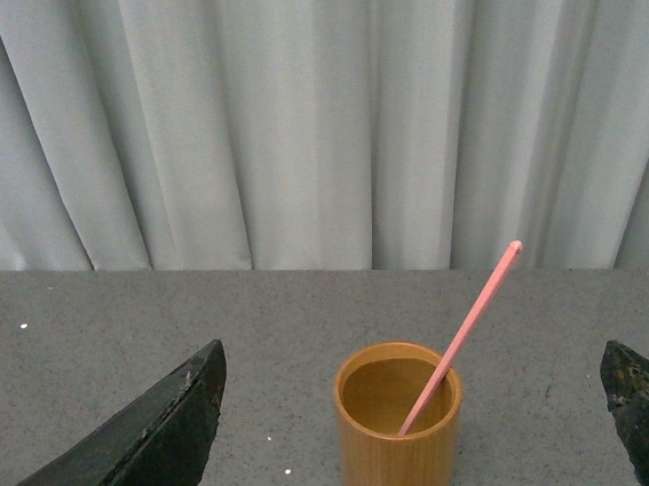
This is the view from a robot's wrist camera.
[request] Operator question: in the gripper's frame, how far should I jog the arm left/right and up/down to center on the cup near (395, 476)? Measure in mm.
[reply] 9 to the right; 190 down
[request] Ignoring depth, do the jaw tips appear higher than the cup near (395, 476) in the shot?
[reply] yes
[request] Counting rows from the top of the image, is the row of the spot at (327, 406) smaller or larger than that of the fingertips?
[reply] larger
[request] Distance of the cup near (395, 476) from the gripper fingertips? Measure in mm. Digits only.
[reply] 213
